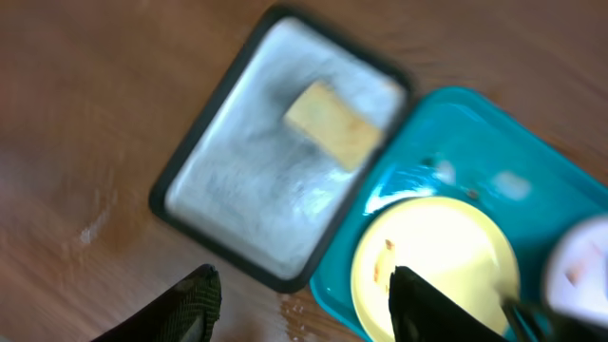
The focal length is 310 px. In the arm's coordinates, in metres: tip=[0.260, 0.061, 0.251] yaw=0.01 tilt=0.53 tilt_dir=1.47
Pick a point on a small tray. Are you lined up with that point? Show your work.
Small tray: pixel (237, 190)
Going straight down, the gripper lands at: (290, 218)
Gap right in the image ≈ -0.058 m
Gap up in the image ≈ 0.031 m
Image right, in the arm's axes = (cos(yaw), sin(yaw)) = (cos(0.01), sin(0.01)) = (1.000, 0.010)
Image up, in the arm's axes = (-sin(yaw), cos(yaw)) = (-0.010, 1.000)
Move = gap right · image right + gap up · image up = -0.058 · (1.000, 0.010) + 0.031 · (-0.010, 1.000) = (-0.058, 0.030) m
Target = tip + move = (0.260, 0.061) + (-0.058, 0.030) = (0.202, 0.091) m
Length of the move = √((-0.058)² + 0.030²) = 0.065 m
Lined up (within 0.02 m)? 0.065 ≥ 0.02, so no
